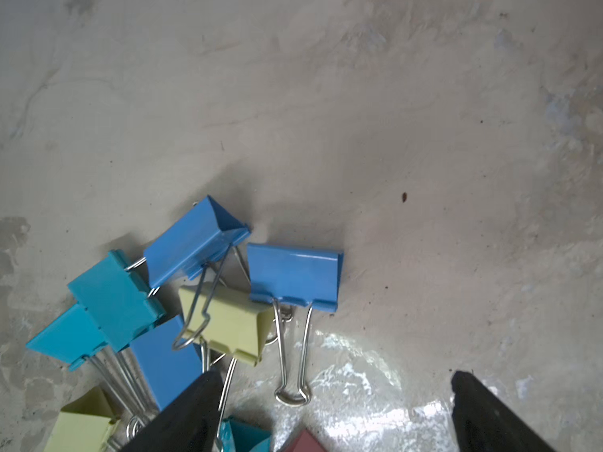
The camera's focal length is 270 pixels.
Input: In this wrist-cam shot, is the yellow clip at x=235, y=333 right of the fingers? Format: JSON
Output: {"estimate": false}
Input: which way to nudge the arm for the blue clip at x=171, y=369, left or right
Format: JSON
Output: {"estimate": "left"}
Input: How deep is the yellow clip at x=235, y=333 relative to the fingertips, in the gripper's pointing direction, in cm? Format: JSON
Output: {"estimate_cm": 4.9}
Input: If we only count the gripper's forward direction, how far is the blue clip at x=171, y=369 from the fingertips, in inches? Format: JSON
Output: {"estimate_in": 2.0}
